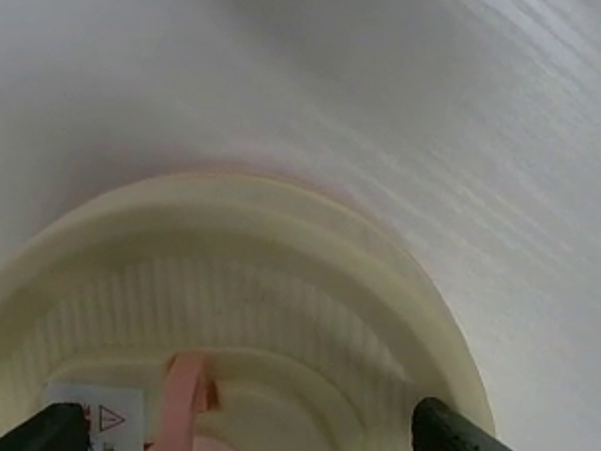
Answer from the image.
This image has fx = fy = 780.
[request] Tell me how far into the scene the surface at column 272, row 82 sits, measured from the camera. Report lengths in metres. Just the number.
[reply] 0.200
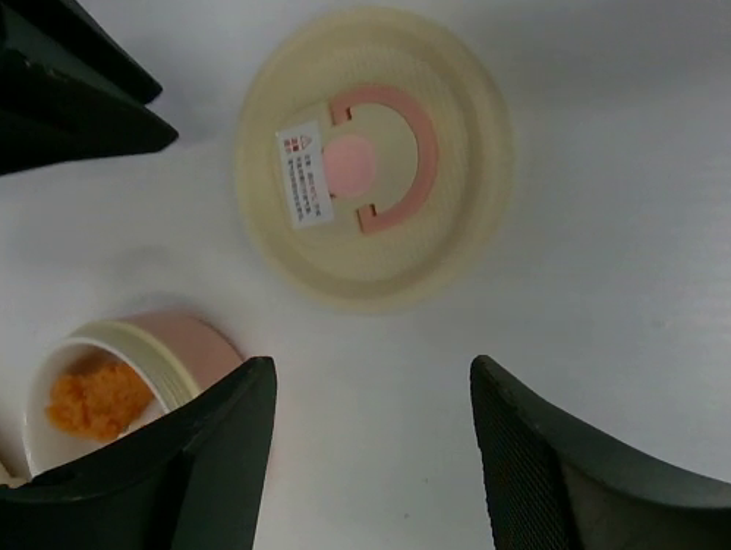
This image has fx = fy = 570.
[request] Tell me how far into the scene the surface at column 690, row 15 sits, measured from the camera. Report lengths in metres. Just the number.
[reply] 0.185
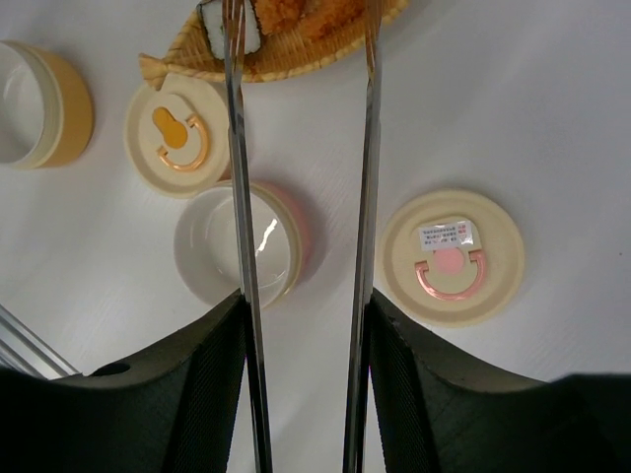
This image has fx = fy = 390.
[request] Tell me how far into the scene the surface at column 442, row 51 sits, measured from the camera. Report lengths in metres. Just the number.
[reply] 0.298
